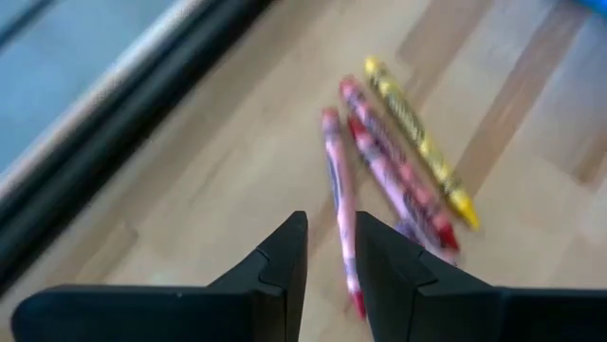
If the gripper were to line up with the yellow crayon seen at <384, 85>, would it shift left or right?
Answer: right
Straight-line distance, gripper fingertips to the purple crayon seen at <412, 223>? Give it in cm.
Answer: 4.2 centimeters
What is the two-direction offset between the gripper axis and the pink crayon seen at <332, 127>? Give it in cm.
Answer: right by 0.2 centimeters, up by 2.6 centimeters
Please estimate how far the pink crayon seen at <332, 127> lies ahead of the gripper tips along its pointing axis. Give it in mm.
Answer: 46 millimeters
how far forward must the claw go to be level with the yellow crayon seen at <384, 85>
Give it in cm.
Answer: 5.8 centimeters
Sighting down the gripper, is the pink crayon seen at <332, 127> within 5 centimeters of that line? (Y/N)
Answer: Y
